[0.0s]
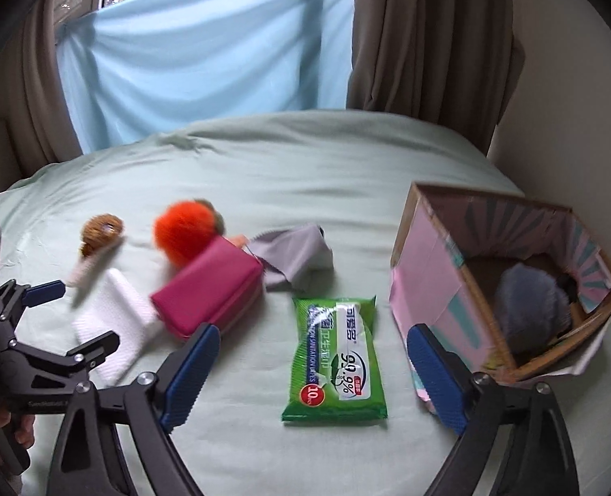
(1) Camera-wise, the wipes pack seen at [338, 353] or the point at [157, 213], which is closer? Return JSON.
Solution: {"result": "wipes pack seen at [338, 353]"}
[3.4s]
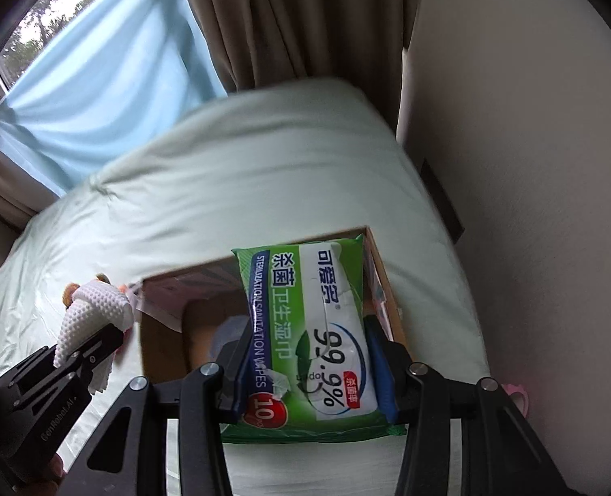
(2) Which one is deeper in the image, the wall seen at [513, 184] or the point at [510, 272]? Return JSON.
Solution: {"result": "point at [510, 272]"}
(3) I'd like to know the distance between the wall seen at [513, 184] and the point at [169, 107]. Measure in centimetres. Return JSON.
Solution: {"result_cm": 109.9}
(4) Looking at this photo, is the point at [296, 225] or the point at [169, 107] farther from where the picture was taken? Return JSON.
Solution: {"result": "point at [169, 107]"}
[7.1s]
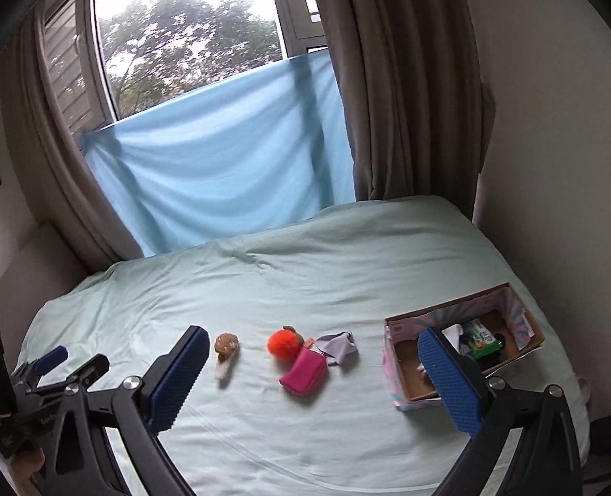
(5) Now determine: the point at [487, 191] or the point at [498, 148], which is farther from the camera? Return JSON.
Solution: {"result": "point at [487, 191]"}
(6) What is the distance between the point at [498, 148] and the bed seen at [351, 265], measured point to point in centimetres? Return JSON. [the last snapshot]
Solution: {"result_cm": 71.8}
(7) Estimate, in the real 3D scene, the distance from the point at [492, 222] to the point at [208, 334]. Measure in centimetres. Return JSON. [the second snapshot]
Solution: {"result_cm": 57.9}
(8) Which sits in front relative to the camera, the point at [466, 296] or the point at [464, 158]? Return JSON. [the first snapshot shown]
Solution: {"result": "point at [466, 296]"}
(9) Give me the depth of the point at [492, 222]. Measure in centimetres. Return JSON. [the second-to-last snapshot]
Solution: {"result_cm": 41.7}
